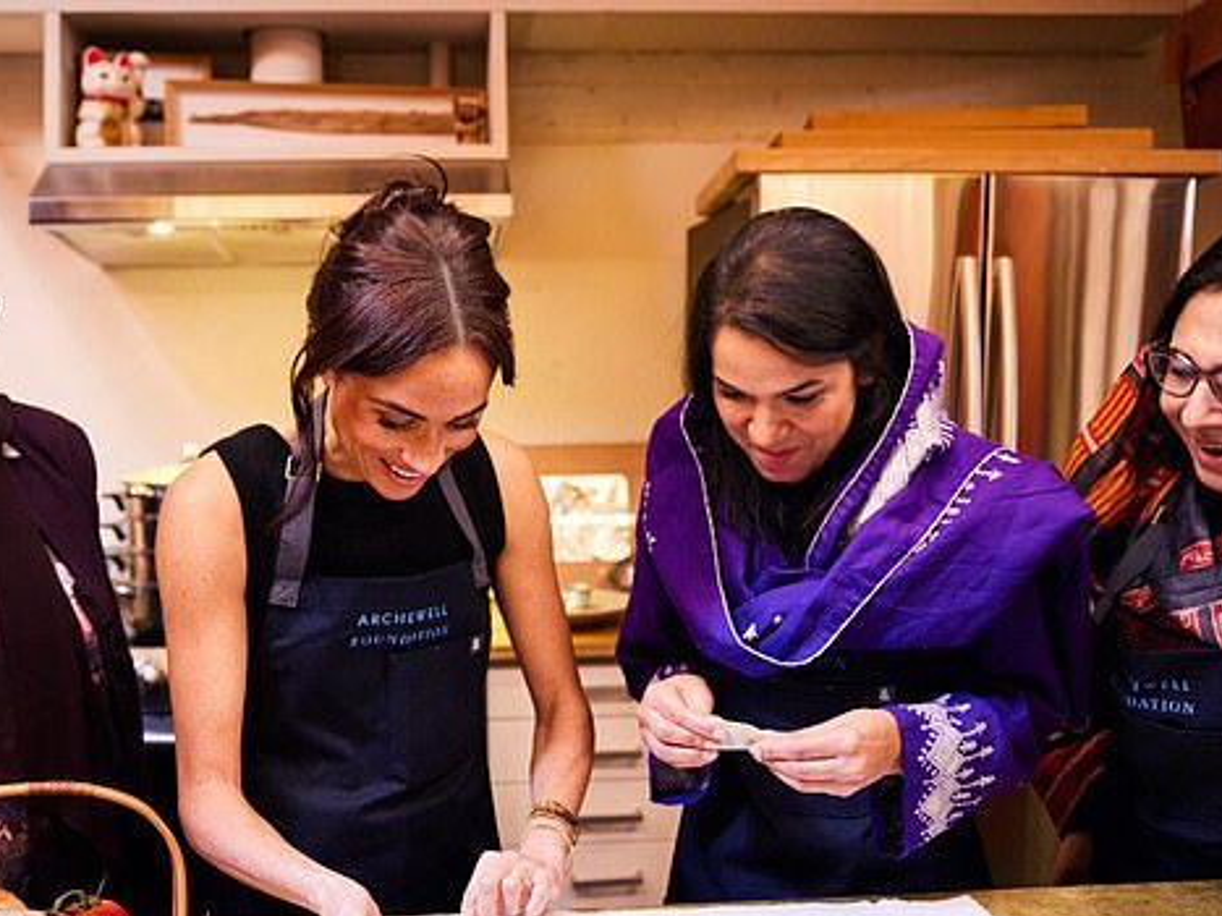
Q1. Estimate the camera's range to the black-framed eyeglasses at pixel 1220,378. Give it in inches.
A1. The camera is 59.1 inches from the black-framed eyeglasses at pixel 1220,378.

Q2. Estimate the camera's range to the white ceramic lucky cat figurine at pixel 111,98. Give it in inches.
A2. The camera is 102.0 inches from the white ceramic lucky cat figurine at pixel 111,98.

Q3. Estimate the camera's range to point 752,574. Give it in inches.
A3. The camera is 63.7 inches from point 752,574.

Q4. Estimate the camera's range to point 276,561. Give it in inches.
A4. The camera is 60.0 inches from point 276,561.

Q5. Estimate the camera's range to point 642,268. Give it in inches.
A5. The camera is 119.9 inches from point 642,268.

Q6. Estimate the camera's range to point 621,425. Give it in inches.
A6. The camera is 122.1 inches from point 621,425.

